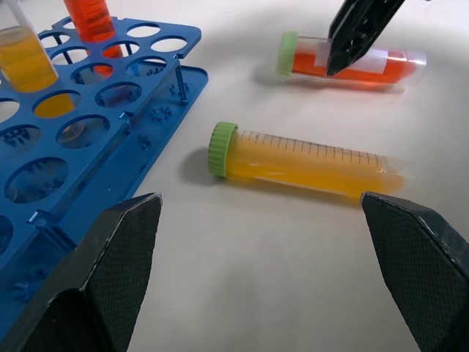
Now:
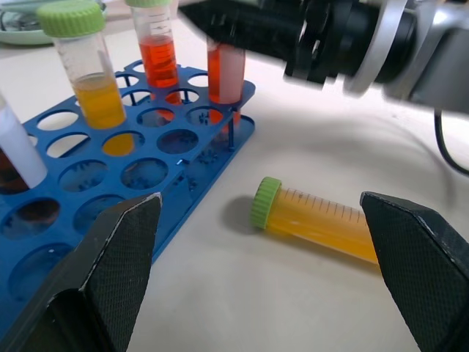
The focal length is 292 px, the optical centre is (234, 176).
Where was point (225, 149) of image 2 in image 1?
[178, 103]
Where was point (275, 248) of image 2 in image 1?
[238, 194]
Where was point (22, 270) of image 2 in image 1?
out of view
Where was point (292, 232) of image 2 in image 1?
[253, 175]
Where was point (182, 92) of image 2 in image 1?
[123, 47]
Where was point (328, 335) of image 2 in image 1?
[298, 269]
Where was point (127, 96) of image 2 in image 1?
[60, 55]
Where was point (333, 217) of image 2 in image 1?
[293, 153]
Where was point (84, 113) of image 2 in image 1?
[7, 77]
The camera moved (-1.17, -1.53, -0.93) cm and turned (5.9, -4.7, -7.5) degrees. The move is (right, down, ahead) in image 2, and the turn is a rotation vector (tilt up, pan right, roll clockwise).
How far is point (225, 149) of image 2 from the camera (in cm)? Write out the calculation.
In image 1: (178, 103)
Lens distortion: small
With the camera's turn undone = (178, 103) rotated by (-5.9, 4.7, 7.5) degrees = (211, 130)
Shift in y = 130 − 149 = -19 px
Pixels from centre = 130 − 176 = -46 px
Depth = (focal length × move down − pixels from centre × move ahead) / shift = (292 × (-1.53) − (-46) × (-0.93)) / (-19) = (-446.76 − 42.78) / (-19) = -489.54 / (-19) = 25.8 cm
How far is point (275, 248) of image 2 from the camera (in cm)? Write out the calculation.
In image 1: (238, 194)
Lens distortion: small
With the camera's turn undone = (238, 194) rotated by (-5.9, 4.7, 7.5) degrees = (258, 227)
Shift in y = 227 − 248 = -21 px
Pixels from centre = 227 − 176 = 51 px
Depth = (focal length × move down − pixels from centre × move ahead) / shift = (292 × (-1.53) − 51 × (-0.93)) / (-21) = (-446.76 − (-47.43)) / (-21) = -399.33 / (-21) = 19.0 cm
